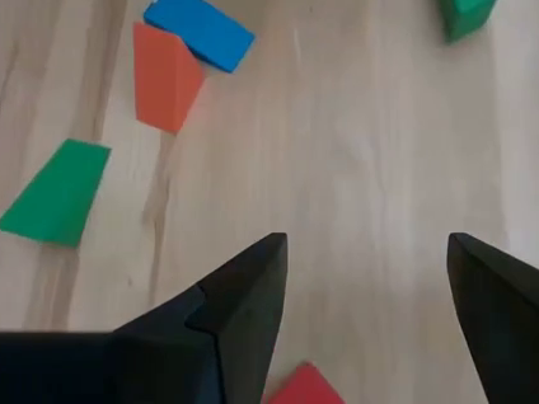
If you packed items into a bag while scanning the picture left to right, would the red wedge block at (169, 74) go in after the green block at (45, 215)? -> Yes
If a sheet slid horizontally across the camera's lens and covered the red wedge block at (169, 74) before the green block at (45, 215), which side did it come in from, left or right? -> Right
